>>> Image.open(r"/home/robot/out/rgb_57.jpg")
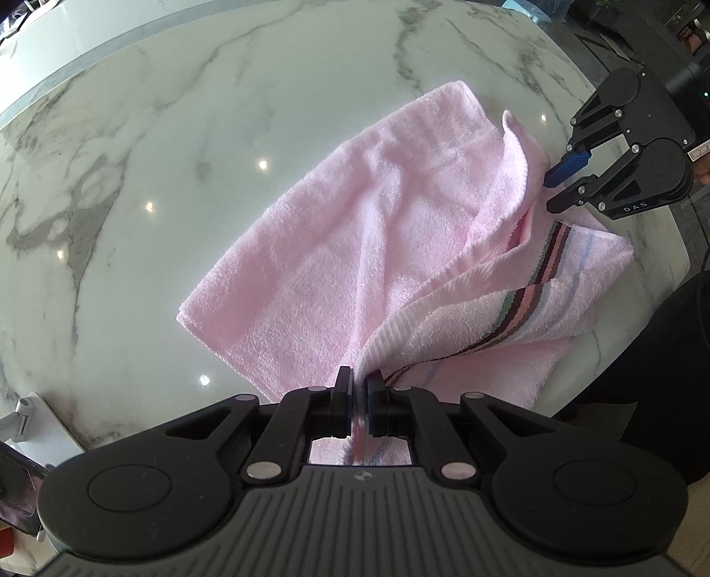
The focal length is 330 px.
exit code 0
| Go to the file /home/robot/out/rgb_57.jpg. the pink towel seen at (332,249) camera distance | 24cm. |
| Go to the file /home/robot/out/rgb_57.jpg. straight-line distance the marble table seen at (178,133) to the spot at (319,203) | 15cm. |
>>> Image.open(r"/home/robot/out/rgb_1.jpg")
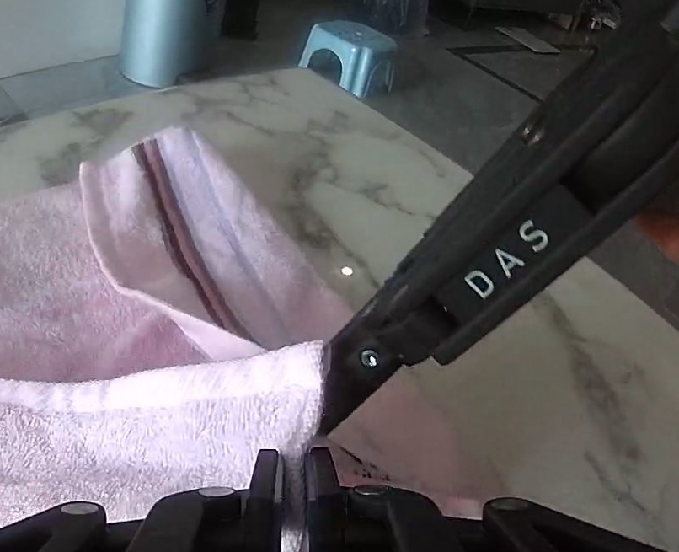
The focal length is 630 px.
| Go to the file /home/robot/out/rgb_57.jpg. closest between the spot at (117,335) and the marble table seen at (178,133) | The spot at (117,335). |
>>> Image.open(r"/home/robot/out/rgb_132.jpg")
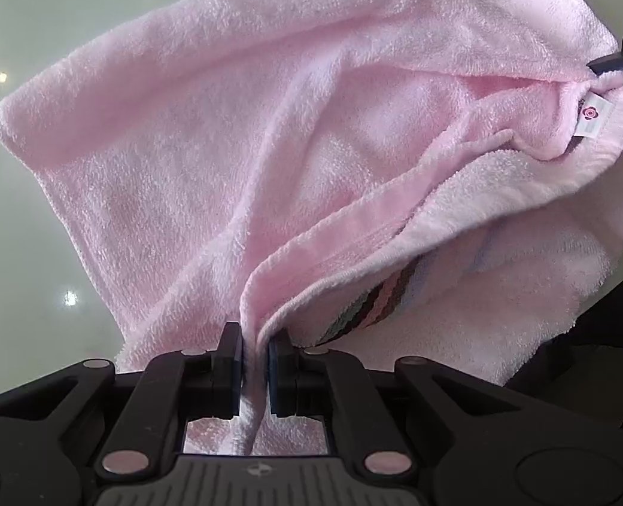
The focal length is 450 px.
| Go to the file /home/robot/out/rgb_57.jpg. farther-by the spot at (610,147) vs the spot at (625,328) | 6cm. |
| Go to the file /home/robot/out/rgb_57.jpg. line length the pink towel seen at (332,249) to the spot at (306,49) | 24cm. |
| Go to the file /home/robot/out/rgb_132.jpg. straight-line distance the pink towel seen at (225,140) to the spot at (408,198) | 8cm. |
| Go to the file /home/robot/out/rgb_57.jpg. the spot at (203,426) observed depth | 8cm. |
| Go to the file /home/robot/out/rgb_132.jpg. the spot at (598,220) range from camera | 20cm. |
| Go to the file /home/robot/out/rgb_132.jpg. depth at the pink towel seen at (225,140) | 18cm. |
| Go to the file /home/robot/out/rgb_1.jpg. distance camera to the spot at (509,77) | 217cm. |
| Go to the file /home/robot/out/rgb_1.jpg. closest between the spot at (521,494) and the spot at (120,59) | The spot at (521,494). |
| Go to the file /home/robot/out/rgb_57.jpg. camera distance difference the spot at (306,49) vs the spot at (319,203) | 5cm. |
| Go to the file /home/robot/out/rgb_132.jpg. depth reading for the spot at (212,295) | 16cm. |
